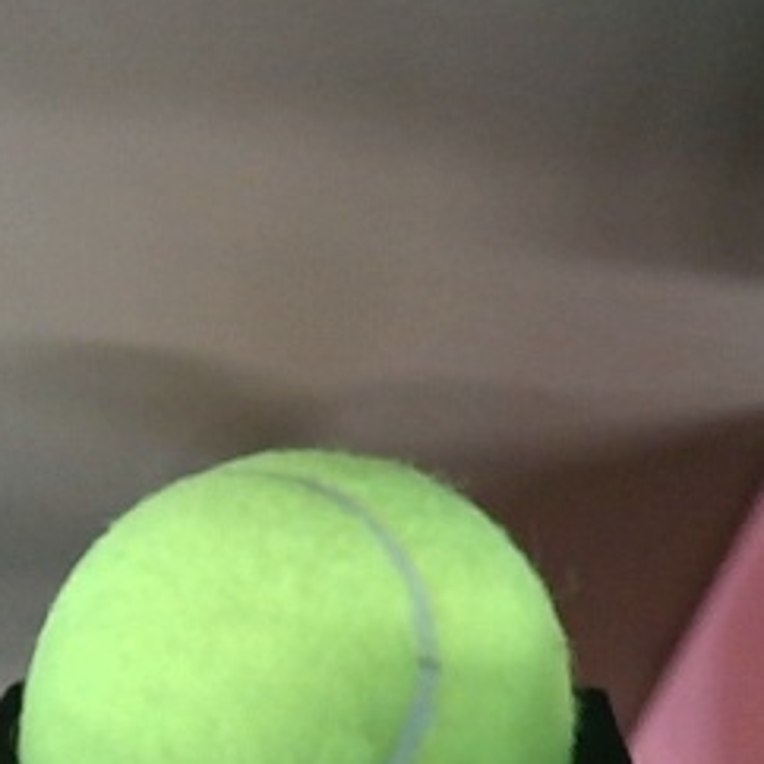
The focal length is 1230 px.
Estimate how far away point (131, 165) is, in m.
0.138
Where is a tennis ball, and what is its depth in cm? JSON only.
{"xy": [295, 730], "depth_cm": 12.4}
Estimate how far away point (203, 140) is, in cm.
13.8
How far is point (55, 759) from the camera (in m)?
0.127
